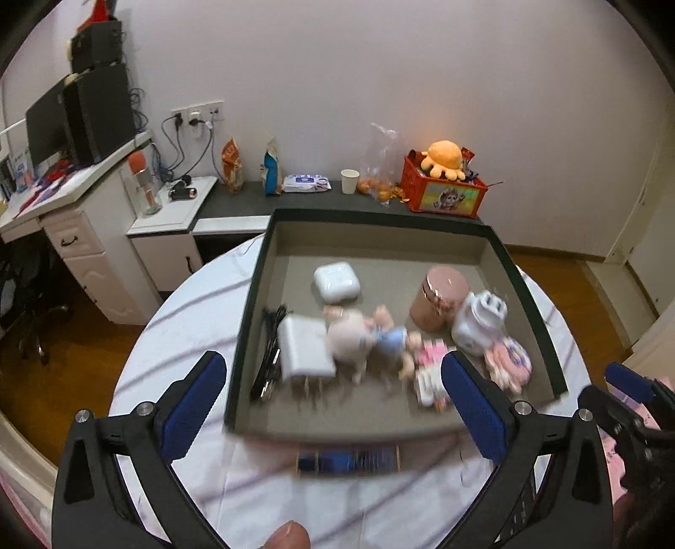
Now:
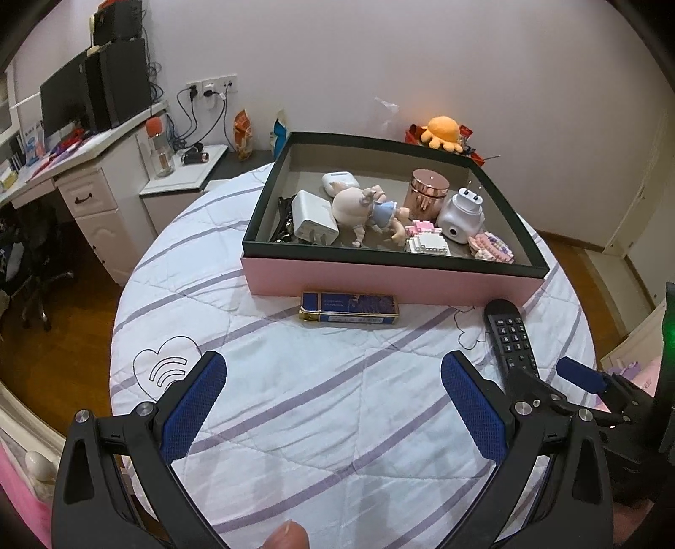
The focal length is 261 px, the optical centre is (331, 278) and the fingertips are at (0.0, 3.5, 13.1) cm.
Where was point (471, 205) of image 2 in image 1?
[492, 318]
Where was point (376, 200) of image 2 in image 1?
[381, 331]
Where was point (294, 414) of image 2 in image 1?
out of view
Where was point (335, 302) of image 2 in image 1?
[333, 462]
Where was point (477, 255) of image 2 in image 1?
[493, 375]
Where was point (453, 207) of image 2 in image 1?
[471, 318]
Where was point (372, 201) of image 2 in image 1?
[376, 334]
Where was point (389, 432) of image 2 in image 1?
out of view
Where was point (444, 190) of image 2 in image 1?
[462, 298]
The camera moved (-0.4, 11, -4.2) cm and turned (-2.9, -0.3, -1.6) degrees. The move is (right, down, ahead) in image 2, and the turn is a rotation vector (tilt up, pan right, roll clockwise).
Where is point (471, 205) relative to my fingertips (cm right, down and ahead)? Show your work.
Match in image 1: (492, 318)
Lens distortion: too large to triangulate
Estimated depth ≈ 24.7 cm
Right of the camera ≈ 15.3 cm
Down from the camera ≈ -7.9 cm
Offset = (right, down, depth) − fingertips = (15.3, -7.9, 24.7) − (0.0, 3.5, 13.1) = (15.3, -11.4, 11.6) cm
Between the fingers? no
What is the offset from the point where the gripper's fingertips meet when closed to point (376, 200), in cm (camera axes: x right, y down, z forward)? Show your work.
Match in image 1: (381, 331)
Lens distortion: small
Without the rotation = (381, 331) rotated by (2.9, 0.3, 1.6) degrees = (381, 319)
Shift in y = 319 − 200 = 119 px
Pixels from centre = 319 − 278 = 41 px
Depth = (focal length × move down − pixels from centre × move ahead) ÷ shift = (261 × 11 − 41 × (-4.2)) ÷ 119 = (2871 − (-172.2)) ÷ 119 = 3043.2 ÷ 119 = 25.6 cm
Right of the camera ≈ 4.6 cm
Down from the camera ≈ -7.9 cm
Offset = (right, down, depth) − fingertips = (4.6, -7.9, 25.6) − (0.0, 3.5, 13.1) = (4.6, -11.4, 12.5) cm
Between the fingers? no
